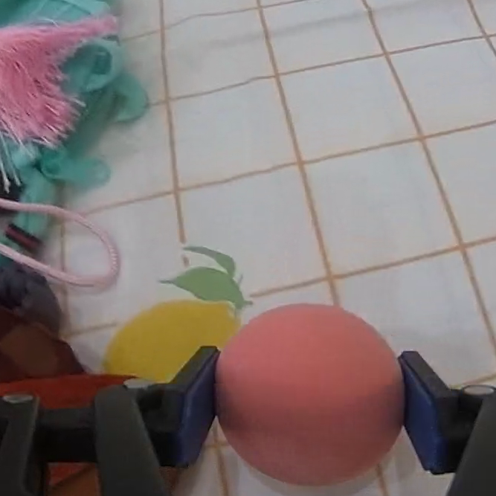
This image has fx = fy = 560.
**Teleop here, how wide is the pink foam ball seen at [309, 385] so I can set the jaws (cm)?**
4.2

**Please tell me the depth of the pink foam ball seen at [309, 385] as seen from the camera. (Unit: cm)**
11.7

